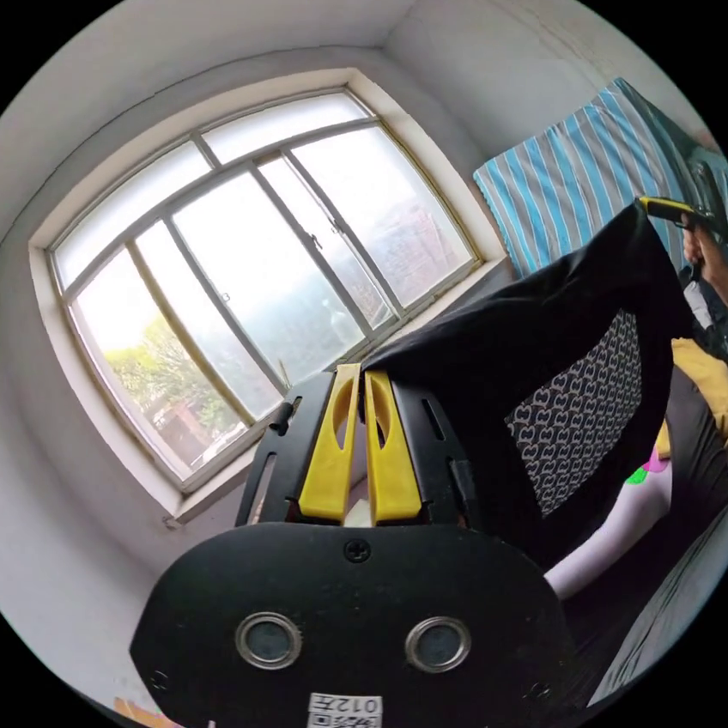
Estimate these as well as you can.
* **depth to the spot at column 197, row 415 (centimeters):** 115.4
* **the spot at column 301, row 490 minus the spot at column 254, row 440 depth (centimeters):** -113.7
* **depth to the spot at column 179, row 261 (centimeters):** 101.5
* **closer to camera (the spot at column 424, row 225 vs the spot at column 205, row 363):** spot at column 205, row 363
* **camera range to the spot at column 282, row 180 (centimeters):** 116.7
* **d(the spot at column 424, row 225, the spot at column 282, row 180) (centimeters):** 104.1
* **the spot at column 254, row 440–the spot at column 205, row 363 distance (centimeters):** 50.1
